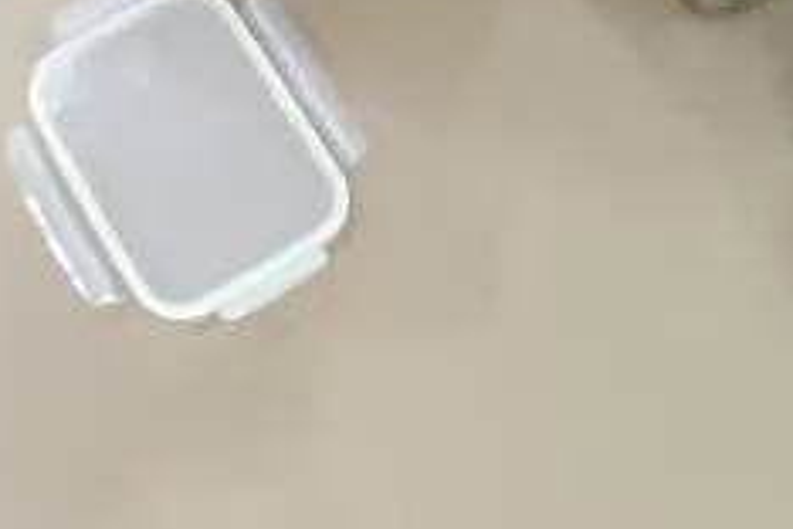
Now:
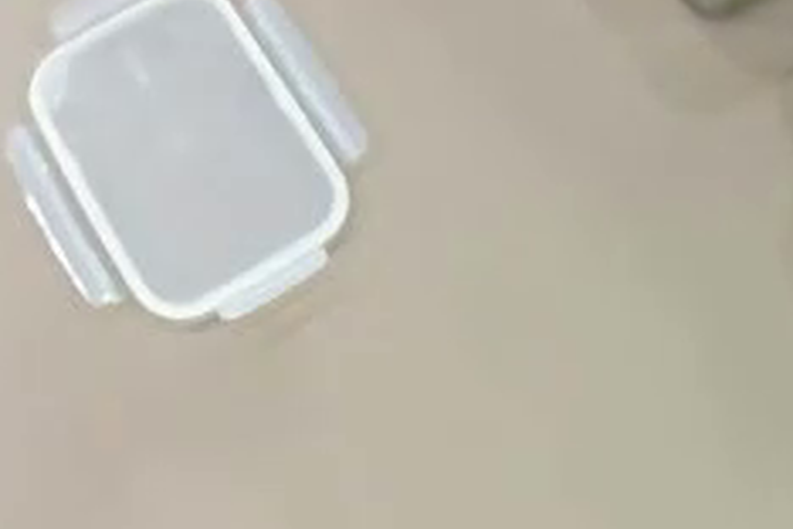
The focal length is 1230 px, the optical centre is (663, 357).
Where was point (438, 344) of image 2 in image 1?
[439, 344]
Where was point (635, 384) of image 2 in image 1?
[635, 385]
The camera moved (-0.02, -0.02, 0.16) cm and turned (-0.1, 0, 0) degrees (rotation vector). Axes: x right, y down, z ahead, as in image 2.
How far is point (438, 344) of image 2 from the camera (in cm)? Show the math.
In image 1: (439, 344)
Lens distortion: small
Corrected for the turn = (439, 344) rotated by (0.1, 0, 0) degrees = (439, 342)
Shift in y = 342 − 344 = -2 px, too small to triangulate
Depth ≈ 64.7 cm
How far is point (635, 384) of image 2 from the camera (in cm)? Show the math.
In image 1: (635, 385)
Lens distortion: small
Corrected for the turn = (635, 385) rotated by (0.1, 0, 0) degrees = (635, 383)
Shift in y = 383 − 384 = -1 px, too small to triangulate
Depth ≈ 66.6 cm
